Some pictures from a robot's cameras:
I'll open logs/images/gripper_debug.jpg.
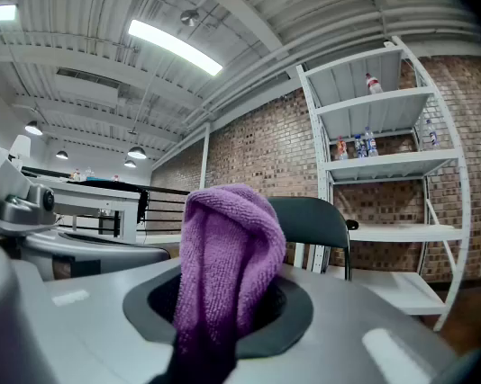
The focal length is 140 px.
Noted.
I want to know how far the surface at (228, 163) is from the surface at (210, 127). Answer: 1.17 metres
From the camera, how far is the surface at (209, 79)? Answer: 1.91 metres
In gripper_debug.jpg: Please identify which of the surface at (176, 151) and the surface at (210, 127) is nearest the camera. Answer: the surface at (210, 127)
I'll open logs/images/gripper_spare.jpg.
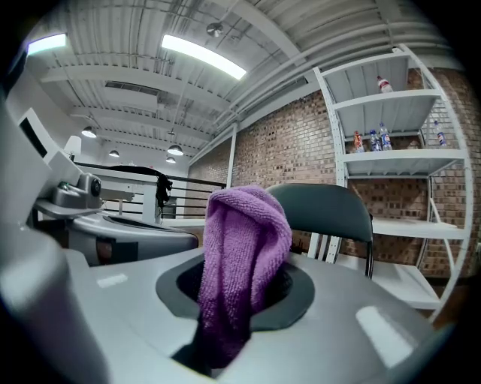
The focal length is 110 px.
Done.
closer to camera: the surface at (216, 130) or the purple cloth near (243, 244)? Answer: the purple cloth near (243, 244)
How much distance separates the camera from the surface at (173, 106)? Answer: 2.25 metres
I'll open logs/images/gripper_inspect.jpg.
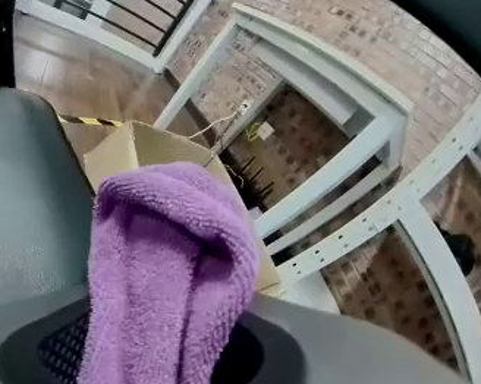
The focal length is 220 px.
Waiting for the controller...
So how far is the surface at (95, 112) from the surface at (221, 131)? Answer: 0.86 metres
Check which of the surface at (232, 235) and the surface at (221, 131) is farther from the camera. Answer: the surface at (221, 131)
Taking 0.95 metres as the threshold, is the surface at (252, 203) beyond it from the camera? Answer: yes
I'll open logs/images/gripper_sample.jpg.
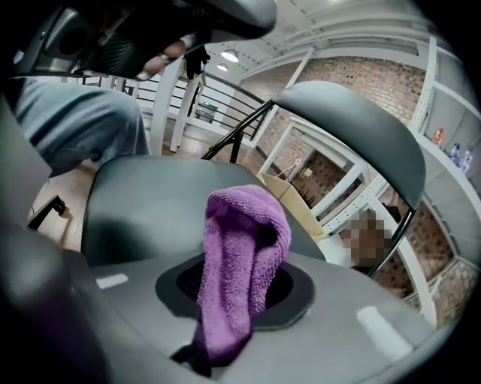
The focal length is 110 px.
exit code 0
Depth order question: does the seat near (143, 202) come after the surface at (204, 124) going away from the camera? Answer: no
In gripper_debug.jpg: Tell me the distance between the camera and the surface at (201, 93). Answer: 2.26 metres
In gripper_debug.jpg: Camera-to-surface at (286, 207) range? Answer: 0.53 metres
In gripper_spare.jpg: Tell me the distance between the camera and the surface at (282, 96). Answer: 1.69 metres
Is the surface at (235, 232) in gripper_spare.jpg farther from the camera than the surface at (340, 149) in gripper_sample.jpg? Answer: no
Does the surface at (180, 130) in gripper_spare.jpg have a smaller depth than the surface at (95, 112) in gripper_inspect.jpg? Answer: no
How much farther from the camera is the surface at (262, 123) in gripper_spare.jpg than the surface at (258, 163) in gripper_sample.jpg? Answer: 0.28 metres
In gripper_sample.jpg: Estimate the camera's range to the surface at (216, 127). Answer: 2.11 metres
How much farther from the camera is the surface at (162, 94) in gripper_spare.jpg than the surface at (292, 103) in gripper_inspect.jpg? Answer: 0.61 metres
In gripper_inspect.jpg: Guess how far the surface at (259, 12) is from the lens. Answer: 0.72 metres
